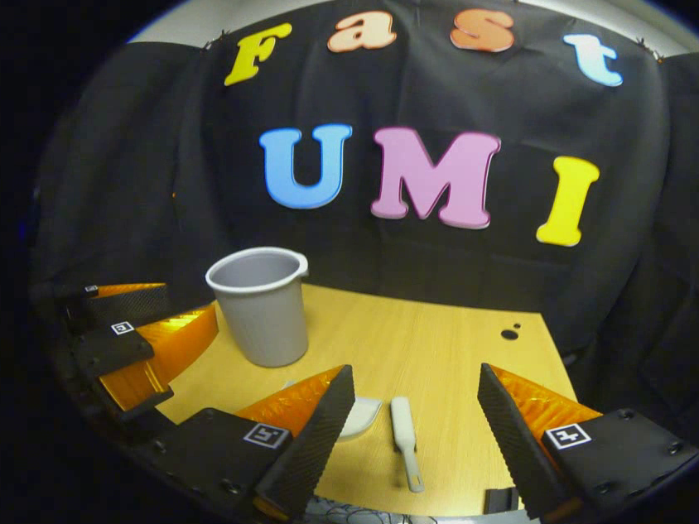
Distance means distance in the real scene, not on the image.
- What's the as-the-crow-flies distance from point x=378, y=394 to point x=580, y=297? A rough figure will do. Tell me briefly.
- Around 73 centimeters.
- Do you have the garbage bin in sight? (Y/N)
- Y
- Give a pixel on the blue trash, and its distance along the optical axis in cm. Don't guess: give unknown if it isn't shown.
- unknown
